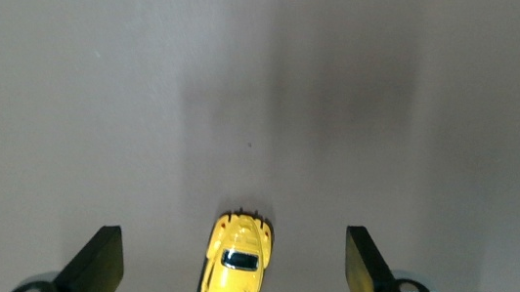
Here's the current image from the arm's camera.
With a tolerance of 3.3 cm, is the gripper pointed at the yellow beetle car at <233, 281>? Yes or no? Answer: No.
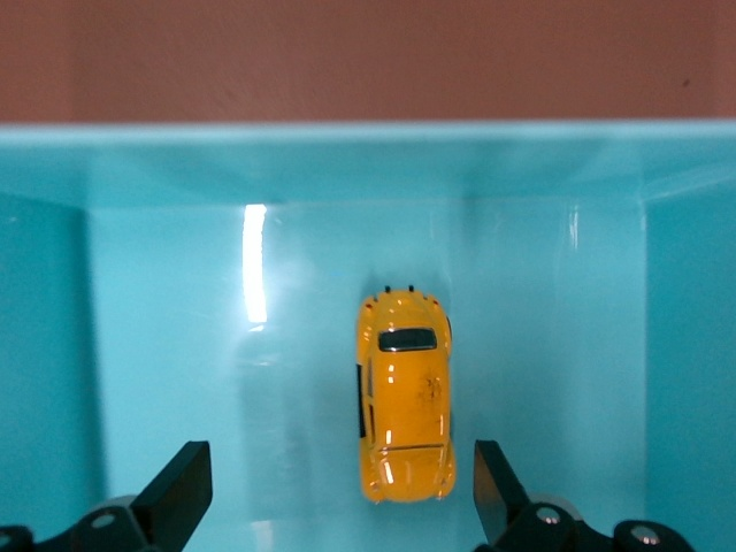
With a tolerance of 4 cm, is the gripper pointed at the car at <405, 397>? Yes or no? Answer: Yes.
